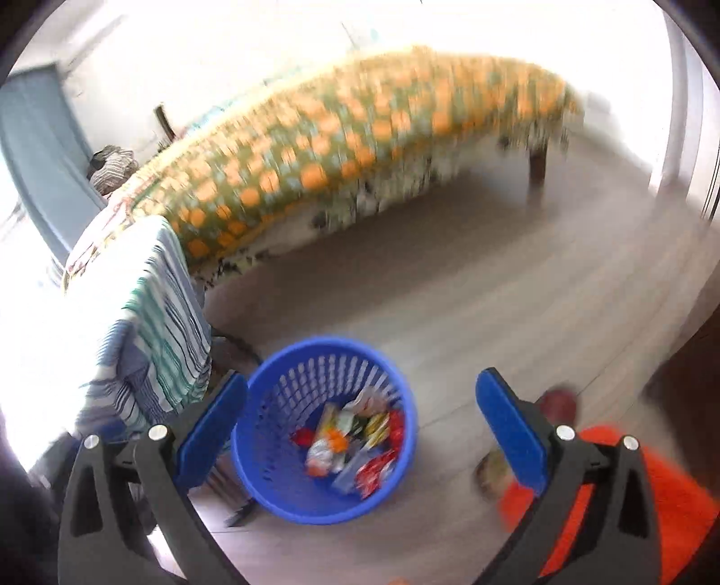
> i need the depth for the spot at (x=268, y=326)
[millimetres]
776 millimetres
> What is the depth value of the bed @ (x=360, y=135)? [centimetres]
48.9 centimetres
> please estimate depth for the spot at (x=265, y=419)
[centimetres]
39.9 centimetres
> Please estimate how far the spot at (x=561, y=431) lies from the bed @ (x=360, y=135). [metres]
0.569 metres
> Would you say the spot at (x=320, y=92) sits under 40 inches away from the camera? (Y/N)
Y
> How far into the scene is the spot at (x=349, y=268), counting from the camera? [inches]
32.5 inches
